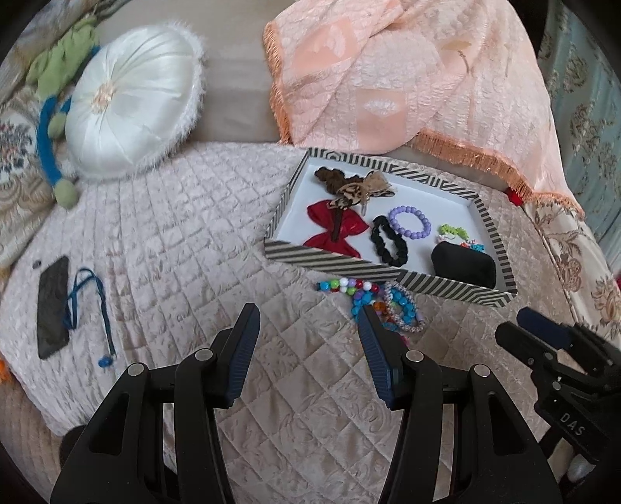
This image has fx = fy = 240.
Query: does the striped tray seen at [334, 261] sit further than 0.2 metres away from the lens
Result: yes
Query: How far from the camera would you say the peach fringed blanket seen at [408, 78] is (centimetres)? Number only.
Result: 34.7
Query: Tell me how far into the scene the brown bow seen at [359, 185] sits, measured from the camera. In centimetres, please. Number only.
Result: 30.0
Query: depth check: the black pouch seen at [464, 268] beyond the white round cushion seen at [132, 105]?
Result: no
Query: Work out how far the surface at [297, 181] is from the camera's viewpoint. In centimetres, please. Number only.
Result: 34.1
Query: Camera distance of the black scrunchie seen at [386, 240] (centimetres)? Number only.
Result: 30.2
